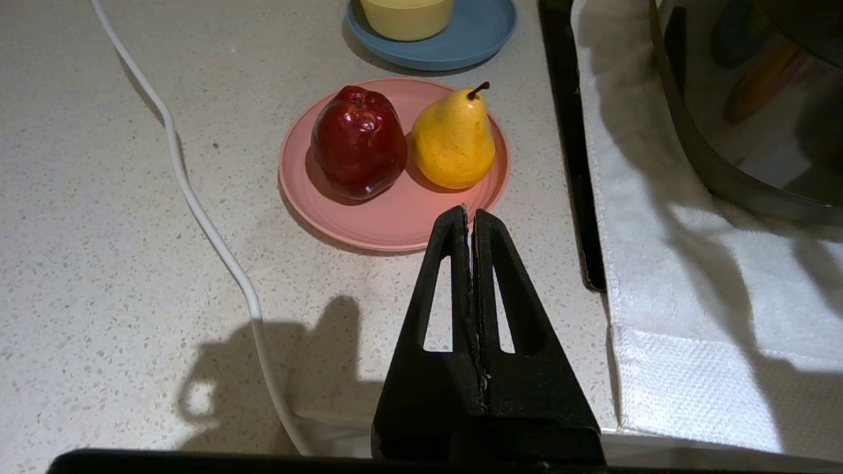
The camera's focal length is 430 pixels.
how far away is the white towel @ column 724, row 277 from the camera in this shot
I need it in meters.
0.315 meters or so.
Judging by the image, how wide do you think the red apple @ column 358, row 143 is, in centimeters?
Best guess: 6.4 centimeters.
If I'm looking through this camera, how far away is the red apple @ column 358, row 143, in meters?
Estimated at 0.289 meters.
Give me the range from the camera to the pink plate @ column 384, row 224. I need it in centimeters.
It's about 33.2 centimeters away.
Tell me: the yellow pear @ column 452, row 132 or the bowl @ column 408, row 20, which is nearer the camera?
The yellow pear, by the look of it.
